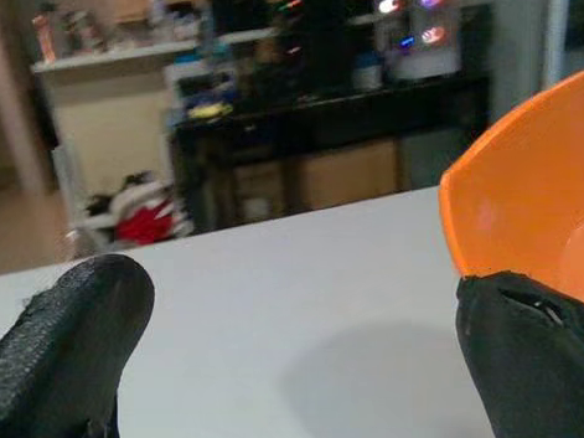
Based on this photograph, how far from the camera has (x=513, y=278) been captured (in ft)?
0.29

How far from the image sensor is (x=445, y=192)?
0.764 feet

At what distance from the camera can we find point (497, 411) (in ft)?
0.29

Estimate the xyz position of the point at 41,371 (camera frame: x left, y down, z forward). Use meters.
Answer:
(0.032, 0.019, 0.060)

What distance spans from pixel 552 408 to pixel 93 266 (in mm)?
74

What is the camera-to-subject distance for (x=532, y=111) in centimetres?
26.5

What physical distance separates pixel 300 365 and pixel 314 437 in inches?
3.00

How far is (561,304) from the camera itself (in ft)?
0.25

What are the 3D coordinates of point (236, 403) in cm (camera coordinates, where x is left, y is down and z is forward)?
(3.8, 12.7, 33.6)

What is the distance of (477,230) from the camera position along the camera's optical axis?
0.768 ft

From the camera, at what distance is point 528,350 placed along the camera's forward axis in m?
0.08

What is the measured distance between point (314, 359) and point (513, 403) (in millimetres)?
305

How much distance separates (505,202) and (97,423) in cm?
22.5

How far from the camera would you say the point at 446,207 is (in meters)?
0.23

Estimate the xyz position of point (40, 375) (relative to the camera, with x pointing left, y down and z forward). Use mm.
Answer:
(32, 20, 60)

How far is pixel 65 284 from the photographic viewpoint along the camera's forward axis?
7.6 centimetres

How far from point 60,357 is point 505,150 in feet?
0.79
